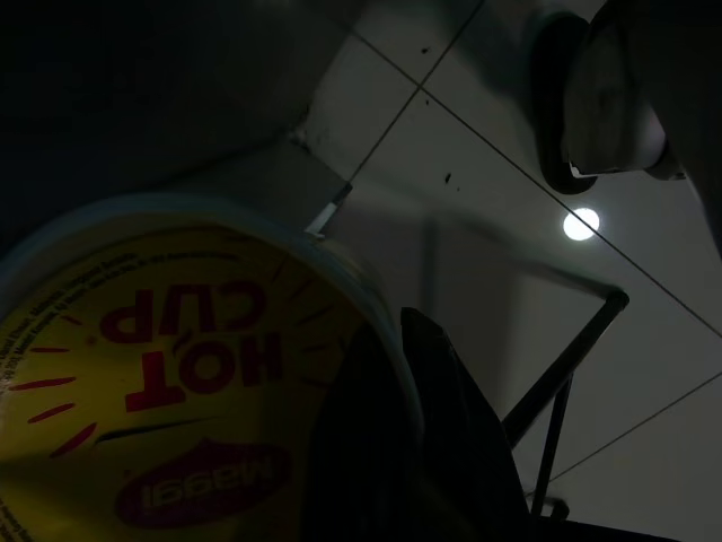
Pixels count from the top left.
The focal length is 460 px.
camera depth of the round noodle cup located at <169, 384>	104 mm
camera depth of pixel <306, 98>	595 mm
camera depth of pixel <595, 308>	673 mm
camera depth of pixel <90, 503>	99 mm
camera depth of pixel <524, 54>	554 mm
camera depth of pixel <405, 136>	615 mm
